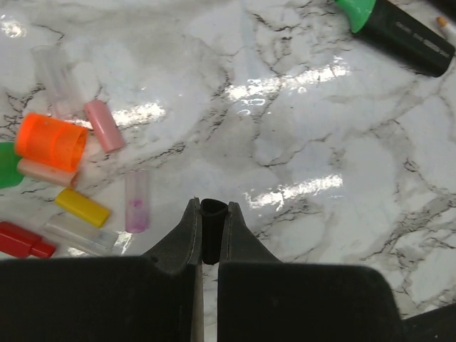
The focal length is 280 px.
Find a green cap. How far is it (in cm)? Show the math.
Position in the image: (10, 177)
Edges: (11, 142), (11, 186)
Span in pixels = 186 − 142 = 44 px
Physical span ≈ 2.5 cm
Distance from the camera = focal length × physical span / span in pixels = 280 × 2.5 / 44 = 15.9 cm
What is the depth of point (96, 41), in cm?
16.6
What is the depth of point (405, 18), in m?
0.181
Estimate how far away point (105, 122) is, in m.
0.165
